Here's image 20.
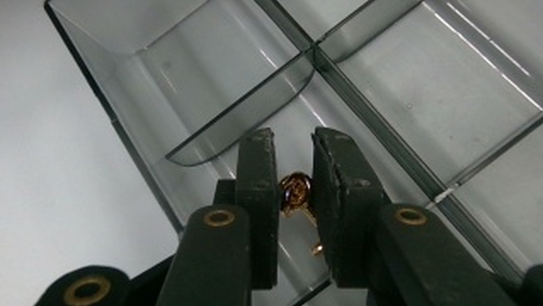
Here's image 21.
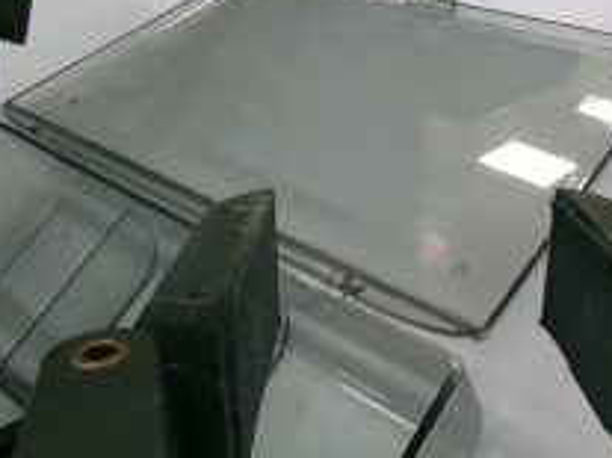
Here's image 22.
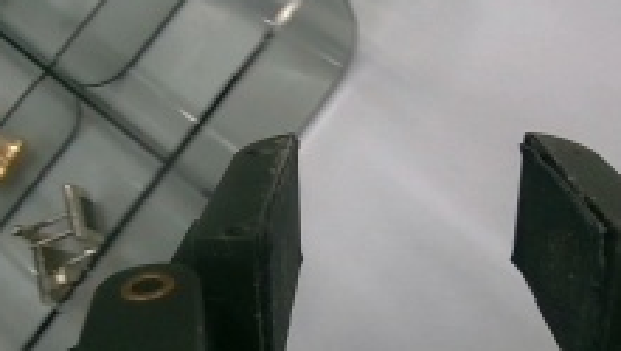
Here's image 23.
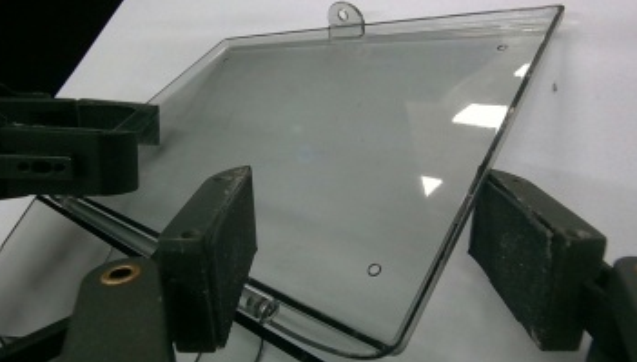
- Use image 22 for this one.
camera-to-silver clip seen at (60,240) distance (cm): 18.7
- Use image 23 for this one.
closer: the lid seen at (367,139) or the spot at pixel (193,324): spot at pixel (193,324)
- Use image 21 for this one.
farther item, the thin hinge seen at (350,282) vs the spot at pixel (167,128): spot at pixel (167,128)
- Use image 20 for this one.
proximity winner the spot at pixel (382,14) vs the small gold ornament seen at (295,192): small gold ornament seen at (295,192)
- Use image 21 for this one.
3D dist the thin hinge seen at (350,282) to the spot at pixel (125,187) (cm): 7.4
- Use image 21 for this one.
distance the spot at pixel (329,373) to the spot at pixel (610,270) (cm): 10.7
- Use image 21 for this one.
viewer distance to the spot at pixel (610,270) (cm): 7.8
